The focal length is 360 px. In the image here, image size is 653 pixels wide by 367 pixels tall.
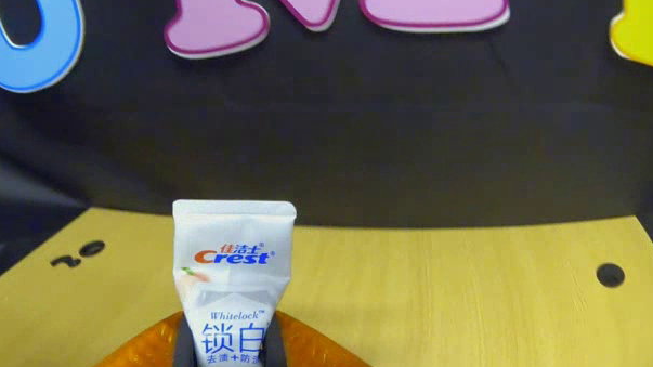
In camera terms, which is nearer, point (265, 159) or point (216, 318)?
point (216, 318)

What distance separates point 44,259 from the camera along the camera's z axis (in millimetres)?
545

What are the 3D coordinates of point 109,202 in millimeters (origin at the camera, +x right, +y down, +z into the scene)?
(-498, 59, 693)

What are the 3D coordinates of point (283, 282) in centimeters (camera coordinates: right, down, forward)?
(-1.5, 4.3, 12.9)

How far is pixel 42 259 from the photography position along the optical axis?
54.4 centimetres

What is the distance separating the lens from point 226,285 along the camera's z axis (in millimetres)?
122

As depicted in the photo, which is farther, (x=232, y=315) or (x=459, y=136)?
(x=459, y=136)

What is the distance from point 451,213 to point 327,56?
1.325 feet

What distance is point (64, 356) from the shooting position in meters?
0.328

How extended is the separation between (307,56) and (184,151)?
11.72 inches

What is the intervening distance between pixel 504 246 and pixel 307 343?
55.4cm

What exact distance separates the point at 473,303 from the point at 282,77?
0.460 metres

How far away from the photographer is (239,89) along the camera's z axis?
0.509 m

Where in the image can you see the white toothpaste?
(231, 303)

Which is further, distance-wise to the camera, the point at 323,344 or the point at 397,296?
the point at 397,296

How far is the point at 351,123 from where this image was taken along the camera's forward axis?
1.794 ft

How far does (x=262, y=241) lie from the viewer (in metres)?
0.131

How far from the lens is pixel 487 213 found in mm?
642
